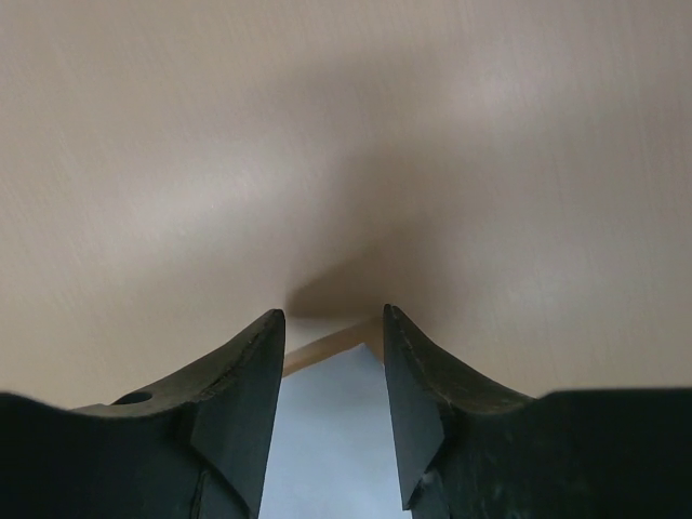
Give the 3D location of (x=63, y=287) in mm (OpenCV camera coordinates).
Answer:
(-109, 9, 162)

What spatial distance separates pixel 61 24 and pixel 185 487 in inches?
5.78

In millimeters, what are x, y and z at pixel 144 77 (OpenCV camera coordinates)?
(-66, -60, 137)

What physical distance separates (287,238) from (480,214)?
0.066m

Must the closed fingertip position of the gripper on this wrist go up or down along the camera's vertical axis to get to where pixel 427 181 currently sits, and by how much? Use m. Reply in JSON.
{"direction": "up", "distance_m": 0.046}

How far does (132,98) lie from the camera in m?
0.139

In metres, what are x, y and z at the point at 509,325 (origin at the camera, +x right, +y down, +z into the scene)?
(0.057, 0.023, 0.151)

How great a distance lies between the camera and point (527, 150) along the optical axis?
0.134 metres

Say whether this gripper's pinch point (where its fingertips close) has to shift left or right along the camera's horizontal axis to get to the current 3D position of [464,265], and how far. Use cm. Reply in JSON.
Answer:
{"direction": "right", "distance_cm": 4.5}

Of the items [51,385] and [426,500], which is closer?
[426,500]

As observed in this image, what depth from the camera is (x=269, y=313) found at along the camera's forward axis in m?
0.136

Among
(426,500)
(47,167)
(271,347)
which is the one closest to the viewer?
(426,500)

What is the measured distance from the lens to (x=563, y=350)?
15.2 cm

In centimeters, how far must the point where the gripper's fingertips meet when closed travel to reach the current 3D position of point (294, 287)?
1.8

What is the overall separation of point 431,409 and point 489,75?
10.6 cm

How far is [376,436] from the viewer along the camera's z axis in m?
0.169

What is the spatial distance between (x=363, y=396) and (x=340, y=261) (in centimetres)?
5.5

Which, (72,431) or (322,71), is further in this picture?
(322,71)

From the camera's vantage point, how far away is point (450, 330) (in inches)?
6.06

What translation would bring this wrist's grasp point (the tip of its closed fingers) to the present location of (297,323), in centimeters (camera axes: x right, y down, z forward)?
(-1.3, 0.3, 0.9)

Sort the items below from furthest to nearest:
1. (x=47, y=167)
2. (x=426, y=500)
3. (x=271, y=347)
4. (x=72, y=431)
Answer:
1. (x=47, y=167)
2. (x=271, y=347)
3. (x=426, y=500)
4. (x=72, y=431)

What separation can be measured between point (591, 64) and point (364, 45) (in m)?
0.067

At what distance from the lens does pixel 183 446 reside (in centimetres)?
5.8

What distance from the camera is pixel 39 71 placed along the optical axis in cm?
13.9

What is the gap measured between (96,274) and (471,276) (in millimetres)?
138

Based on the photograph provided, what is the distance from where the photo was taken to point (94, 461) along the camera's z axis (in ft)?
0.142

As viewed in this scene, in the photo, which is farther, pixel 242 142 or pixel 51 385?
pixel 51 385
